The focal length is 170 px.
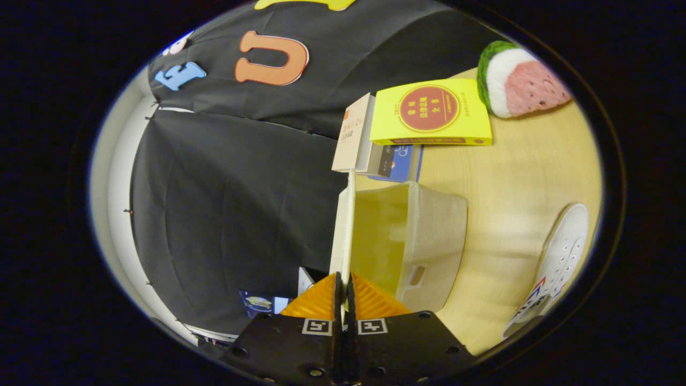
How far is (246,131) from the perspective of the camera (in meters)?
0.740

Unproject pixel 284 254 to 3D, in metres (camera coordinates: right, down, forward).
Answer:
(-0.371, 0.380, 0.907)

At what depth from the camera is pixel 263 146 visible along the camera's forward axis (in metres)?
0.789

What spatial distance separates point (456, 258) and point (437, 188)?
0.572ft

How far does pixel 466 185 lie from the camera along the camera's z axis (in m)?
0.269

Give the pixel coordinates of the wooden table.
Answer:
(514, 171)

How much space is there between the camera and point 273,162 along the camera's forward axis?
822 mm

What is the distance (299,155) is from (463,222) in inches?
32.50

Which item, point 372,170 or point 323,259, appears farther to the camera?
point 323,259

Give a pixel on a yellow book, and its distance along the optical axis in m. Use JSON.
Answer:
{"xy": [431, 113], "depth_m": 0.274}

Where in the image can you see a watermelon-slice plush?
(523, 80)

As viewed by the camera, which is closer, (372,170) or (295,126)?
(372,170)

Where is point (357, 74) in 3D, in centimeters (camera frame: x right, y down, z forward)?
(3.1, -47.0, 43.3)

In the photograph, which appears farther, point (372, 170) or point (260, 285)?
point (260, 285)

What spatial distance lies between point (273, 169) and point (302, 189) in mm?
196

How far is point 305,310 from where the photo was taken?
76 mm

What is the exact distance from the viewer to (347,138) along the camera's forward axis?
1.674 feet

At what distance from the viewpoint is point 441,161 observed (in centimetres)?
33.1

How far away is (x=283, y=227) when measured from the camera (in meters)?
0.892

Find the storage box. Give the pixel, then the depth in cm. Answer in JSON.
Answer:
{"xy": [429, 241], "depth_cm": 17.5}

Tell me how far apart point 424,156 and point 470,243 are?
0.250 metres
